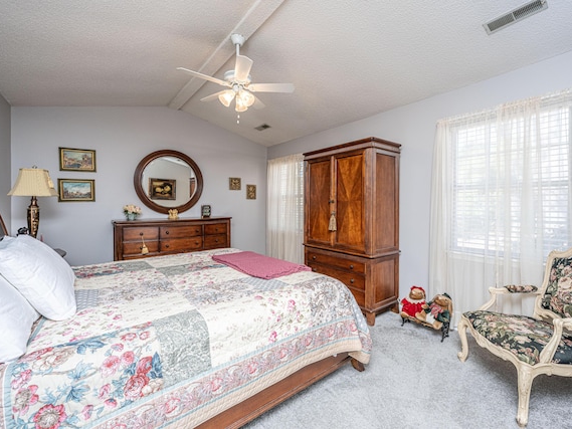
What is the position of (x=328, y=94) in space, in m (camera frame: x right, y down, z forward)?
(0.52, -1.47, 3.37)

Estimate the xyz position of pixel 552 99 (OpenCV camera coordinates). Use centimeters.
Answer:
(223, -96, 222)

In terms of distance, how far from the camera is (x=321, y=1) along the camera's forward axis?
2050 millimetres

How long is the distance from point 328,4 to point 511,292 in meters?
2.67

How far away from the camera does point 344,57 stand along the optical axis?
8.64ft

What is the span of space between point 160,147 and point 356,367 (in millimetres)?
4209

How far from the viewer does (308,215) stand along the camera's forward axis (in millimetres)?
3936

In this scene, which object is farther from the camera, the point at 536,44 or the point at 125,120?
the point at 125,120

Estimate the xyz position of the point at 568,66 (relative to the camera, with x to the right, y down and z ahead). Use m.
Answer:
(2.29, -1.19, 2.14)

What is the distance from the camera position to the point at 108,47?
2.54 m

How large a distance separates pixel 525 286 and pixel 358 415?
5.47ft

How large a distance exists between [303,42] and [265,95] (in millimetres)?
1304

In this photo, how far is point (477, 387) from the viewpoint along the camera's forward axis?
195cm

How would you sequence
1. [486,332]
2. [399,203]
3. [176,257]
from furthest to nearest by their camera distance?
1. [399,203]
2. [176,257]
3. [486,332]

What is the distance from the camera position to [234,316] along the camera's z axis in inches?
59.0

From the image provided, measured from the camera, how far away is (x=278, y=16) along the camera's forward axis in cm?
229

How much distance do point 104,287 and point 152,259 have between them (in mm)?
887

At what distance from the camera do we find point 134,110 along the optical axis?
4.34m

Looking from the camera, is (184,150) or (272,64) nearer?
(272,64)

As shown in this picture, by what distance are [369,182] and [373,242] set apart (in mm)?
673

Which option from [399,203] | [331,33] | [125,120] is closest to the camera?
[331,33]

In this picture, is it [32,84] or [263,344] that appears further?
[32,84]

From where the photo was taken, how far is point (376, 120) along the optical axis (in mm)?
3646
